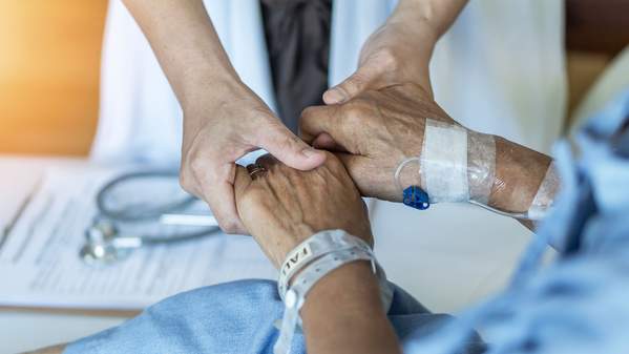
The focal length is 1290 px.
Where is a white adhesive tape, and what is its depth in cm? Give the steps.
Position in the image: (444, 162)
Edges: (440, 122), (447, 201)
Apparent size = √((447 - 440)² + (201 - 122)²) = 79 px
Physical size ≈ 7.5 cm
Distance from the camera = focal length · physical size / apparent size = 1290 · 7.5 / 79 = 122.5 cm
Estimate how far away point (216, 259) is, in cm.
153.3
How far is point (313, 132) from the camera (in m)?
1.28
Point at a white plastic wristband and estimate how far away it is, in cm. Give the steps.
Position in the image: (315, 252)
Edges: (279, 273), (350, 234)
Apparent size = √((350 - 279)² + (273 - 234)²) = 81 px
Physical size ≈ 6.7 cm
Distance from the camera = focal length · physical size / apparent size = 1290 · 6.7 / 81 = 106.7 cm
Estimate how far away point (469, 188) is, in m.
1.22
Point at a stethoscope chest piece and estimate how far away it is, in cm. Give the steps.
Position in the image: (102, 245)
Edges: (92, 225), (112, 263)
Apparent size = √((112 - 92)² + (263 - 225)²) = 43 px
Physical size ≈ 5.1 cm
Distance from the camera = focal length · physical size / apparent size = 1290 · 5.1 / 43 = 153.0 cm
